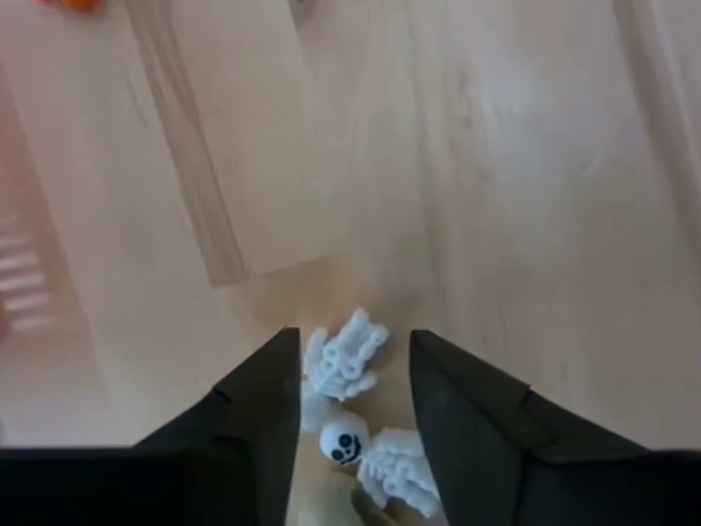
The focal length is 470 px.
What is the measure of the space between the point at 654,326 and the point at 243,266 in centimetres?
10.6

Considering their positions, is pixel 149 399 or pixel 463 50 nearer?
pixel 463 50

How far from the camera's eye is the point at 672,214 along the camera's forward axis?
11.6cm

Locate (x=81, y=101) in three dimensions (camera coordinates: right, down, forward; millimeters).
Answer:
(-78, -47, 131)

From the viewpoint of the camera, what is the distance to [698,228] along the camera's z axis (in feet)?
0.381

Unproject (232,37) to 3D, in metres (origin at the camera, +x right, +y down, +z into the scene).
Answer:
(-0.031, -0.060, 0.124)

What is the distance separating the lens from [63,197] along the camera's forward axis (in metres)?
0.136

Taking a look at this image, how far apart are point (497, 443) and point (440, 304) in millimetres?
60

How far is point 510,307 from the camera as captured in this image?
124 millimetres

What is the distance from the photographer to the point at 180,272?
134 mm

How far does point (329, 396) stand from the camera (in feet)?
0.417

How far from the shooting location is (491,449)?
6.9cm

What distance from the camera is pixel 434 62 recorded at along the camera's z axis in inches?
4.67

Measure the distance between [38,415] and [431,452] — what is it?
0.131 metres

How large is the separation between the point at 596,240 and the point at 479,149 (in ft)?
0.117

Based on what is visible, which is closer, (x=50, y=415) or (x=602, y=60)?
(x=602, y=60)

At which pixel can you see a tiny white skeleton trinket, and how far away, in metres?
(346, 383), 0.123 metres
